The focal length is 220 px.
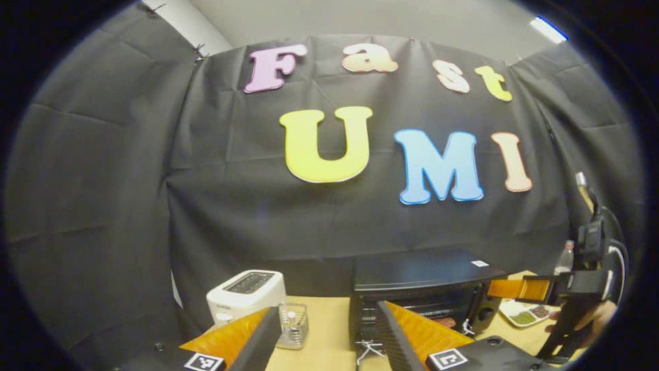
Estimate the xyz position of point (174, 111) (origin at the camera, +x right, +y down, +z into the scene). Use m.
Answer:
(-0.680, -0.401, 0.734)

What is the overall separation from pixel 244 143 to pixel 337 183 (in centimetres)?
41.4

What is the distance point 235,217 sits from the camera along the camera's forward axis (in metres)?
0.726

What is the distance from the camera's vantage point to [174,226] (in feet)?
2.152

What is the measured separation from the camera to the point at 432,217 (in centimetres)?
72.1

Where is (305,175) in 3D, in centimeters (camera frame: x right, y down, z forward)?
(-8.4, -4.1, 75.6)

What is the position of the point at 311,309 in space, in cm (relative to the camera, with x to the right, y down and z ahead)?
(-5.6, 45.7, 59.4)

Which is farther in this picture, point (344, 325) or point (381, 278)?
point (344, 325)

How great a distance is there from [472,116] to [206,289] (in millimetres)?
1436

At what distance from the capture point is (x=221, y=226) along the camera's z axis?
71.5 centimetres

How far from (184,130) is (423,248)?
110.0cm

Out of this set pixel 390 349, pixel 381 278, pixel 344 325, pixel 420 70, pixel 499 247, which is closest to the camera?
pixel 390 349

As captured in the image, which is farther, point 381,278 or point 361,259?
point 361,259

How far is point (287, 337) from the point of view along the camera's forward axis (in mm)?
380

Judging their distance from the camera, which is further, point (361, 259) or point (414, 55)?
point (414, 55)

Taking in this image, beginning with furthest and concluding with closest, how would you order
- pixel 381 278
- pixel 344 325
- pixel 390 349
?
pixel 344 325 > pixel 381 278 > pixel 390 349

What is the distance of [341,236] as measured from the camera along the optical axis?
730 millimetres

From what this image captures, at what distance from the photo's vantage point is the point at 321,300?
26.19 inches

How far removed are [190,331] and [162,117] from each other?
1.041 meters

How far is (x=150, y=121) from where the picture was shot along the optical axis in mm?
610

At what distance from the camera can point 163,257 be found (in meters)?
0.574

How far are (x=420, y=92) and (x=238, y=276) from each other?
3.464 feet

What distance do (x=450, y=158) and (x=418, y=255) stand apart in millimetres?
458
